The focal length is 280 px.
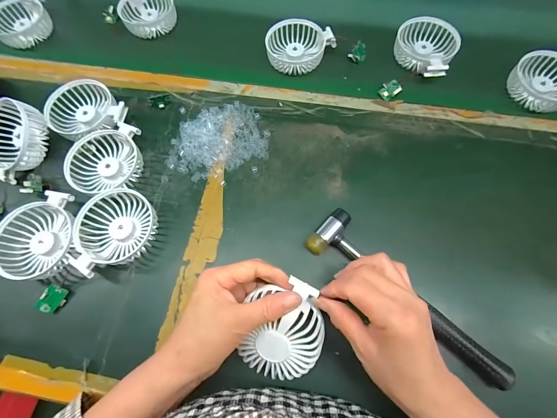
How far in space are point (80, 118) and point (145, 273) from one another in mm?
244

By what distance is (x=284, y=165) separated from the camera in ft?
1.244

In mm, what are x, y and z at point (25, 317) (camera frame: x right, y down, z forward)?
(-292, 125, 325)

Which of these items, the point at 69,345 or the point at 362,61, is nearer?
the point at 69,345

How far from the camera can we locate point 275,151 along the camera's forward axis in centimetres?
38.8

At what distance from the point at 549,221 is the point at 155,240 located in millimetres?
486

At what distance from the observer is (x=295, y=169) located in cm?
37.7

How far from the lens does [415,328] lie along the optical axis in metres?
0.202

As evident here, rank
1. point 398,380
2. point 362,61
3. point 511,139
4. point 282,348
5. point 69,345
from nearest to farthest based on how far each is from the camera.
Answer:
point 398,380 < point 282,348 < point 69,345 < point 511,139 < point 362,61

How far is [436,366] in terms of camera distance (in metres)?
0.208

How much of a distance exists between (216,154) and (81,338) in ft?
0.864

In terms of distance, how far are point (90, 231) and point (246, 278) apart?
235mm

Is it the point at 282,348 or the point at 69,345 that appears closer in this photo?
the point at 282,348

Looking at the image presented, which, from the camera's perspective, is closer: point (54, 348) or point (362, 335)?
point (362, 335)

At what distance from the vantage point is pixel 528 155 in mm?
370

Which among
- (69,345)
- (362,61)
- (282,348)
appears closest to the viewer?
(282,348)

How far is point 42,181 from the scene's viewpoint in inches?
14.60

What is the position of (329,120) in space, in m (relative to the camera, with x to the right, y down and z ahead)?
(0.072, -0.124, 0.398)

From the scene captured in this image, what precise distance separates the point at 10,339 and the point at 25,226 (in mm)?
129

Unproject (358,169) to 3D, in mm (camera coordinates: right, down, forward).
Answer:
(108, -52, 377)

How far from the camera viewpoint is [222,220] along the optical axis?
35.9cm

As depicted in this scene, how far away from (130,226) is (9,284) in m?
0.157

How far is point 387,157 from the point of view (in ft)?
1.255
